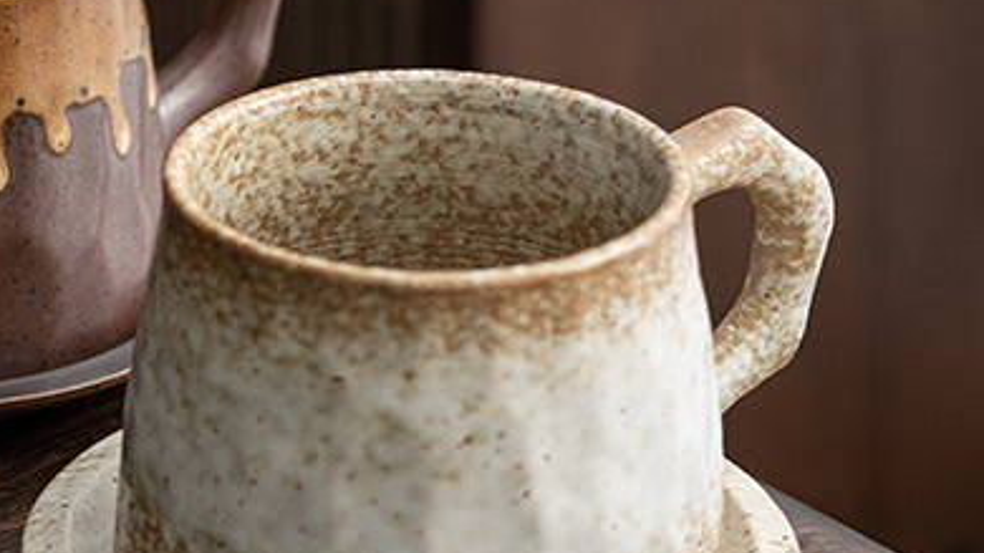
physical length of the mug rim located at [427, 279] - 4 inches
